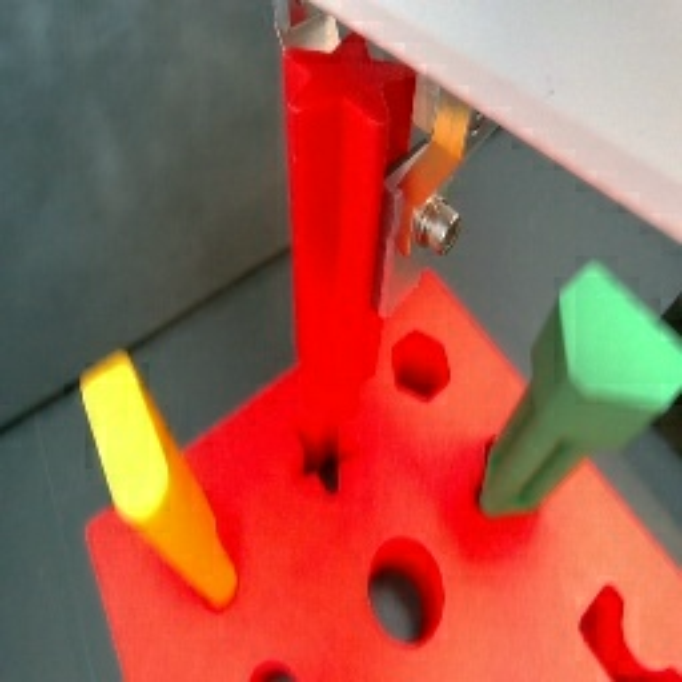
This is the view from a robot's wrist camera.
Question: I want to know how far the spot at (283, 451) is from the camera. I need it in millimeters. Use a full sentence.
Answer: From where the picture was taken, the spot at (283, 451) is about 224 mm away.

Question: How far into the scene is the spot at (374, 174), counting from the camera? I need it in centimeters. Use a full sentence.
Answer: The range from the camera to the spot at (374, 174) is 10.7 cm.

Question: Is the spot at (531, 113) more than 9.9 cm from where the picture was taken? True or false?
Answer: False

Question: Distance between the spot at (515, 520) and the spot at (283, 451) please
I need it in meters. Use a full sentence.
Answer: distance from the spot at (515, 520) to the spot at (283, 451) is roughly 0.122 m

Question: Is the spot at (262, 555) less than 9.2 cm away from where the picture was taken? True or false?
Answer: False

